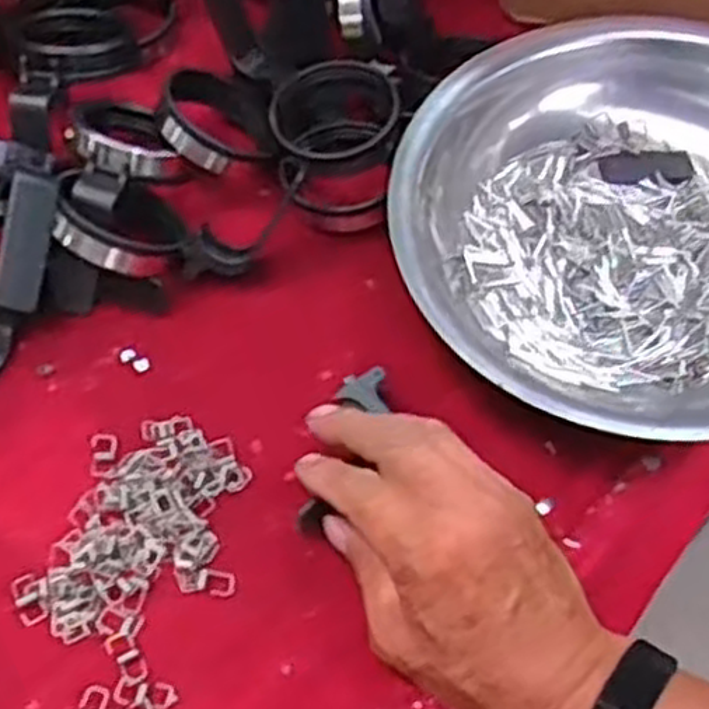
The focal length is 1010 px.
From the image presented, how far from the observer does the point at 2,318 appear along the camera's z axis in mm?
517

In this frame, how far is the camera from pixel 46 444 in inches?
19.63

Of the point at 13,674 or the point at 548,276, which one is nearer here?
the point at 13,674

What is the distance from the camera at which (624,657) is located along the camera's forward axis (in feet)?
1.30

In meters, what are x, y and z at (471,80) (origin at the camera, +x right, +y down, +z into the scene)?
(0.059, -0.136, 0.508)

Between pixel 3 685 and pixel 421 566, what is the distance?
0.626ft

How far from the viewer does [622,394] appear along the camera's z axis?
18.72 inches

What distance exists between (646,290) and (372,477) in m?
0.18

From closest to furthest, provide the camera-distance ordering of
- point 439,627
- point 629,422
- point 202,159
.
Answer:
1. point 439,627
2. point 629,422
3. point 202,159

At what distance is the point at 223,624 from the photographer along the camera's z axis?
443 millimetres

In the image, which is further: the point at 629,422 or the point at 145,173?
the point at 145,173

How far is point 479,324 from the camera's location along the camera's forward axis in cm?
49.4

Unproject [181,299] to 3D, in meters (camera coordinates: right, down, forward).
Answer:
(-0.089, -0.028, 0.532)

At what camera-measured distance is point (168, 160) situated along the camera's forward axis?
550 millimetres

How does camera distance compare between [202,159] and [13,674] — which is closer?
[13,674]

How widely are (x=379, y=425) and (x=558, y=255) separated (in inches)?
5.88

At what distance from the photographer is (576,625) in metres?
0.39

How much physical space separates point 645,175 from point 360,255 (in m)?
0.16

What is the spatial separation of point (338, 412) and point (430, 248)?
0.10m

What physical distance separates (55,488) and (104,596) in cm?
6.4

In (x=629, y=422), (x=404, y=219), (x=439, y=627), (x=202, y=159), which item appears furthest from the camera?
(x=202, y=159)

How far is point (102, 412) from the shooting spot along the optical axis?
50.5cm

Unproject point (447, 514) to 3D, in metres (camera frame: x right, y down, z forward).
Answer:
(0.036, 0.063, 0.390)
